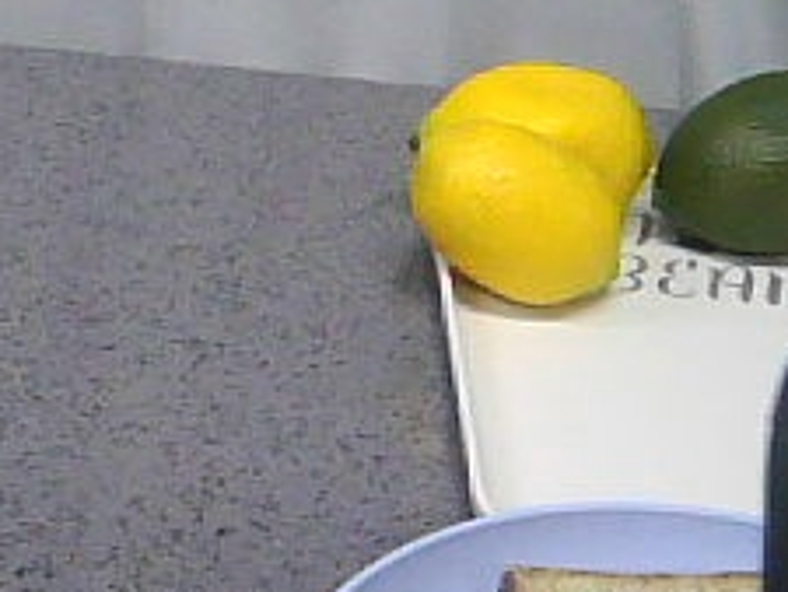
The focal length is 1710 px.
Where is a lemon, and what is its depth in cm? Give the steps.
Position in the image: (513, 208)
Opposite edges: (416, 162), (619, 264)
Apparent span = √((619 - 416)² + (264 - 162)²) = 227 px
Actual span ≈ 7.7 cm
Depth = focal length × actual span / apparent span = 1710 × 7.7 / 227 = 58.0 cm
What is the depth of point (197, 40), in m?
0.785
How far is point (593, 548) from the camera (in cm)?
43.9
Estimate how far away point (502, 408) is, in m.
0.543
